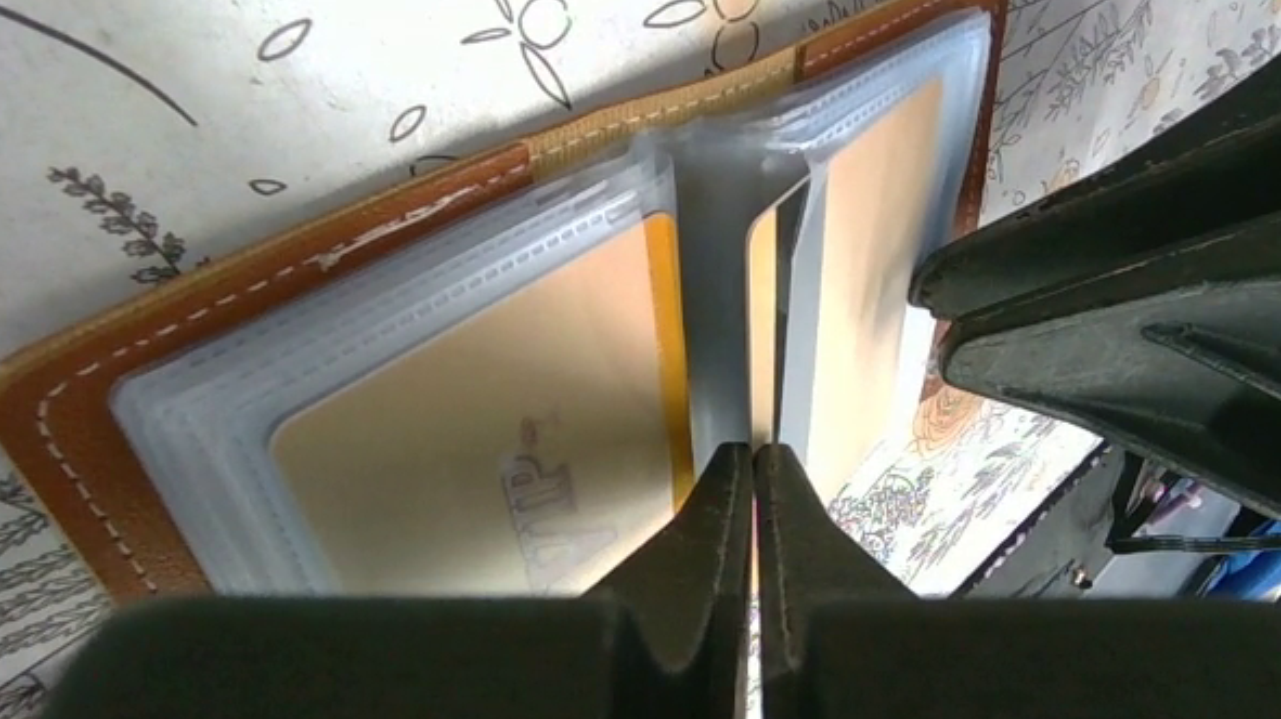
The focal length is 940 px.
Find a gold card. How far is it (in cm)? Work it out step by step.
Pixel: (484, 468)
Endpoints: (330, 562), (684, 364)
Size in pixels = √((684 - 330)² + (562 - 364)²) = 406 px
Real size ≈ 5.5 cm
Distance = focal length × real size / size in pixels = 940 × 5.5 / 406 = 12.7 cm
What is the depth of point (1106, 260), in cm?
17.7
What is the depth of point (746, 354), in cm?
14.1
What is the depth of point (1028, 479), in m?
0.335
